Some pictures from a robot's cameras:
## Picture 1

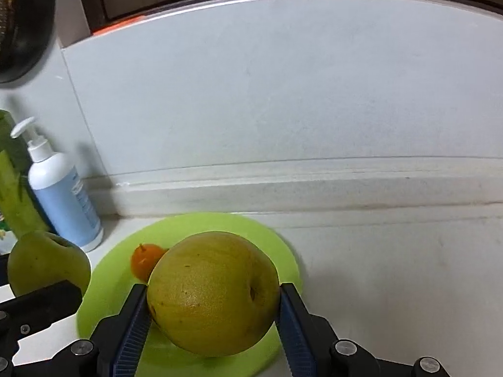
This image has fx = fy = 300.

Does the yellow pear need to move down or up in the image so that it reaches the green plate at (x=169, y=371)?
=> down
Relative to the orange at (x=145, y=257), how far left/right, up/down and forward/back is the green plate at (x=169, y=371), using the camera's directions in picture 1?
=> 3.3 cm right; 8.4 cm down; 7.8 cm back
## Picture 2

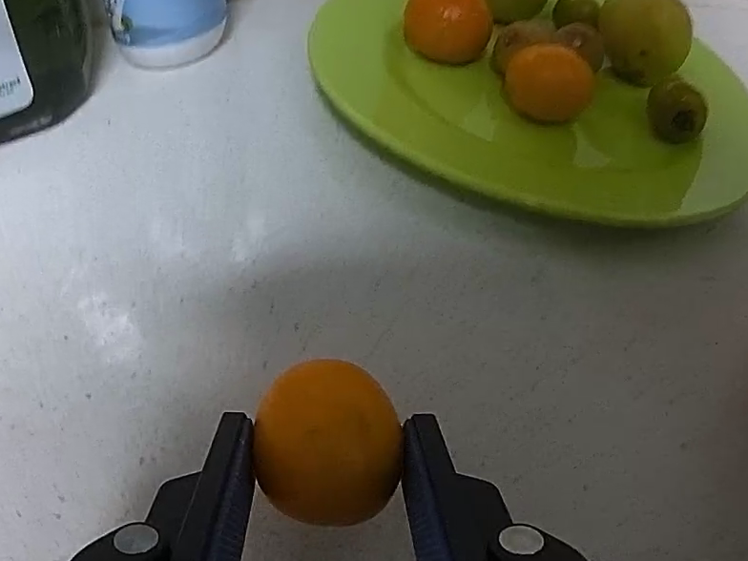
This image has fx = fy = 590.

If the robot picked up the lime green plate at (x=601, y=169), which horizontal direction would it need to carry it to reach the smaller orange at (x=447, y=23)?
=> left
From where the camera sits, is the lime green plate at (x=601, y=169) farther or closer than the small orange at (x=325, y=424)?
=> farther
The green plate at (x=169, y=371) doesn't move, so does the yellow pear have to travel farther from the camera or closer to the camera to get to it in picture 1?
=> farther
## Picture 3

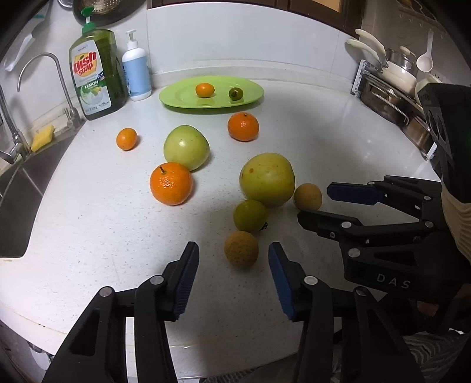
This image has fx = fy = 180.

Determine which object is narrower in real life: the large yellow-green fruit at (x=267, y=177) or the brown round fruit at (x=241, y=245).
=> the brown round fruit
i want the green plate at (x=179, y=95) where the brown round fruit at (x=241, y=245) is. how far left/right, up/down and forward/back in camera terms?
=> 12.4 cm right; 26.1 cm down; 20.6 cm back
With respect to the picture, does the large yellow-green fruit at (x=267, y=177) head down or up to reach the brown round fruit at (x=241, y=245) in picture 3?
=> down
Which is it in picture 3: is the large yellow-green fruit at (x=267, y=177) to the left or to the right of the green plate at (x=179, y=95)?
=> right
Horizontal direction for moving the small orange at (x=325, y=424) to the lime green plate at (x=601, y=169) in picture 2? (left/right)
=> right
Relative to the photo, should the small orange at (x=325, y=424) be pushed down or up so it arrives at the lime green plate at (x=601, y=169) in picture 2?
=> up
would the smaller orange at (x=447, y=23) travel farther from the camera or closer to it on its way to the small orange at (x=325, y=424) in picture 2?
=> closer
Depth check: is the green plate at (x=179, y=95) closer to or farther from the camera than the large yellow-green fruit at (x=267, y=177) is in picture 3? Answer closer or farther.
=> farther
